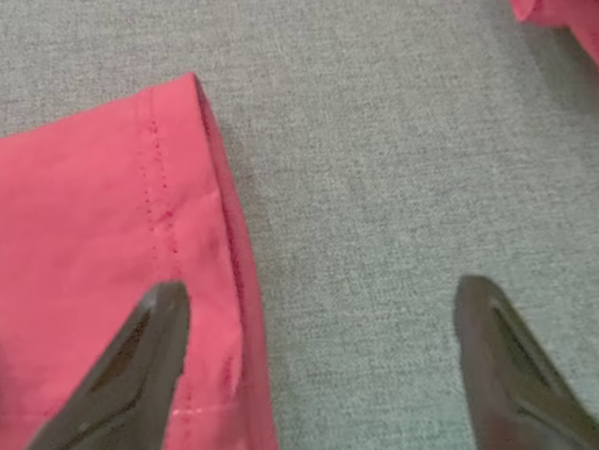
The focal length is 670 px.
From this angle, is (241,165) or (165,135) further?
(241,165)

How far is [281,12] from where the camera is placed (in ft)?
0.721

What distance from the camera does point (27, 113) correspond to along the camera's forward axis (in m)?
0.199

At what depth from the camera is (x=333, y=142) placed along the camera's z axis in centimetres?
19.1

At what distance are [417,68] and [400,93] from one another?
0.039ft

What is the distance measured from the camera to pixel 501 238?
0.174m

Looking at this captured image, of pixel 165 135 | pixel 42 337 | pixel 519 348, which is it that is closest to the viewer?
pixel 519 348

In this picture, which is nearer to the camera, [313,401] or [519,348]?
[519,348]

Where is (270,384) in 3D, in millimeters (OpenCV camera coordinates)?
(-7, 37, 156)

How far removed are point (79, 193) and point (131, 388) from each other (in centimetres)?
8.8

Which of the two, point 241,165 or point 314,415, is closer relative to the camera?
point 314,415

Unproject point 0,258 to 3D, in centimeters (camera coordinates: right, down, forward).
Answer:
(-6.9, 0.8, 15.4)

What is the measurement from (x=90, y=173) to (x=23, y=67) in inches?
2.69

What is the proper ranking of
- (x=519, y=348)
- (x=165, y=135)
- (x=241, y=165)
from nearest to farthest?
(x=519, y=348) < (x=165, y=135) < (x=241, y=165)

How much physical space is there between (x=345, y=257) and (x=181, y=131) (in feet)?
0.171

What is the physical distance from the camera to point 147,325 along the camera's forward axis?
93mm

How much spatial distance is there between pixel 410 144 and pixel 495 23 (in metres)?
0.058

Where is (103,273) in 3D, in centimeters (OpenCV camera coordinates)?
(-4.4, 1.1, 15.1)

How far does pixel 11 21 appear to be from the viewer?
22.1 cm

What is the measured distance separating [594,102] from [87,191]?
146 mm

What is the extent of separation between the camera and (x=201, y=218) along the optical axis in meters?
0.154

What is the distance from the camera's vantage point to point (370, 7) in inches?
8.69

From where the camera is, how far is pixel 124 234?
0.506 feet
